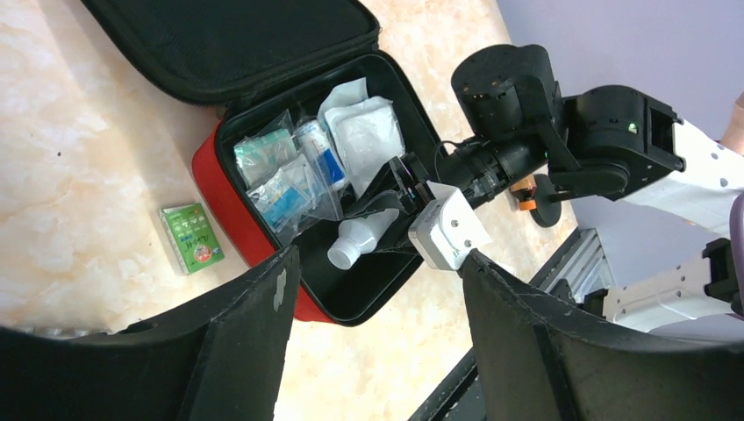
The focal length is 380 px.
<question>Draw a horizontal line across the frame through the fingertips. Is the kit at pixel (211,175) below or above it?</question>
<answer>above</answer>
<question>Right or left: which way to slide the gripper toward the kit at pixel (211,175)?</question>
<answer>left</answer>
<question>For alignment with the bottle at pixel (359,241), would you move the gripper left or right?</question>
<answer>left</answer>
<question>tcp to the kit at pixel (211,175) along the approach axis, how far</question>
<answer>about 0.155 m</answer>
